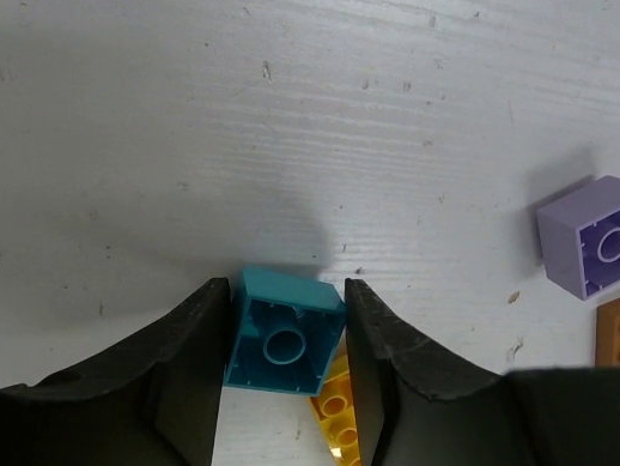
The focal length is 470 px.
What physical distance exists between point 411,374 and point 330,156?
3.39 inches

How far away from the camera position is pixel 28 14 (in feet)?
0.36

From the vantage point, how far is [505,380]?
0.04m

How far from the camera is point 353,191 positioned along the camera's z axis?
5.96 inches

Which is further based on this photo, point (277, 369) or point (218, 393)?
point (277, 369)

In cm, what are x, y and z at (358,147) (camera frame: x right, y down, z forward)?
(1.5, -2.6, 14.7)

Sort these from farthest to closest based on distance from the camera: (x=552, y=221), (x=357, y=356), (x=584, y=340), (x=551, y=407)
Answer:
(x=584, y=340), (x=552, y=221), (x=357, y=356), (x=551, y=407)

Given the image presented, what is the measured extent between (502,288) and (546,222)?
3.2cm

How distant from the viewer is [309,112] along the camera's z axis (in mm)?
138

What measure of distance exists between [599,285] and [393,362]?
0.12 metres

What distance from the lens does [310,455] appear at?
18.9 cm

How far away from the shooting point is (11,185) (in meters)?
0.12

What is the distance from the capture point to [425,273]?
0.17 metres

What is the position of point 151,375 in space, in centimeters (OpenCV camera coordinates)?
(-2.6, 2.3, 7.5)

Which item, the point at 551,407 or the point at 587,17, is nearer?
the point at 551,407

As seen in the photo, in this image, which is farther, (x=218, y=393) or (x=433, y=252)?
(x=433, y=252)

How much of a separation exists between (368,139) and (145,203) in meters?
0.07

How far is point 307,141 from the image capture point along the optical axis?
14.1 cm

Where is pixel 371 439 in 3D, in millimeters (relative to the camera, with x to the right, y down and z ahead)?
(12, 40, 90)

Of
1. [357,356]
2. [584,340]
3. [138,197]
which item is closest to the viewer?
[357,356]

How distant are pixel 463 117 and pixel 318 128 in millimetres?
49

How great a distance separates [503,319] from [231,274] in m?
0.11

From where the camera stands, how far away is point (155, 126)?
0.420ft
